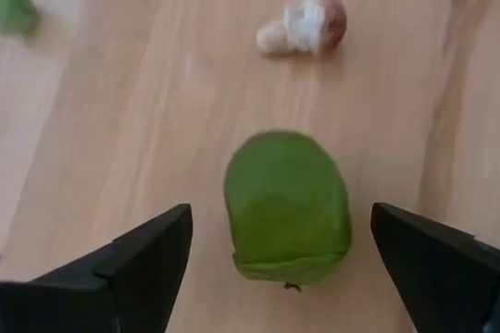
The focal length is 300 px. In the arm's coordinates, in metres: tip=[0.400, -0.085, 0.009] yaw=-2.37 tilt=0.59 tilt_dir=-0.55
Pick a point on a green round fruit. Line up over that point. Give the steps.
Green round fruit: at (289, 208)
Going straight down, the gripper lands at: (280, 221)
Offset right in the image ~ 0.004 m
Offset up in the image ~ 0.003 m
Image right, in the arm's axes = (cos(yaw), sin(yaw)) = (cos(-2.37), sin(-2.37)) = (-0.717, -0.697)
Image up, in the arm's axes = (-sin(yaw), cos(yaw)) = (0.697, -0.717)
Move = offset right * image right + offset up * image up = 0.004 * (-0.717, -0.697) + 0.003 * (0.697, -0.717) = (-0.001, -0.005) m
New position = tip + move = (0.400, -0.085) + (-0.001, -0.005) = (0.399, -0.090) m
Distance to move = sqrt((-0.001)**2 + (-0.005)**2) = 0.005 m
Lined up to begin with (within 0.02 m)? 0.005 < 0.02, so yes
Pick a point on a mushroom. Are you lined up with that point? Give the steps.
Mushroom: at (305, 26)
Going straight down, the gripper lands at: (280, 221)
Offset right in the image ~ 0.012 m
Offset up in the image ~ 0.076 m
Image right, in the arm's axes = (cos(yaw), sin(yaw)) = (cos(-2.37), sin(-2.37)) = (-0.717, -0.697)
Image up, in the arm's axes = (-sin(yaw), cos(yaw)) = (0.697, -0.717)
Move = offset right * image right + offset up * image up = 0.012 * (-0.717, -0.697) + 0.076 * (0.697, -0.717) = (0.044, -0.063) m
New position = tip + move = (0.400, -0.085) + (0.044, -0.063) = (0.444, -0.148) m
Distance to move = sqrt(0.044**2 + (-0.063)**2) = 0.077 m
Lined up (within 0.02 m)? 0.077 >= 0.02, so no
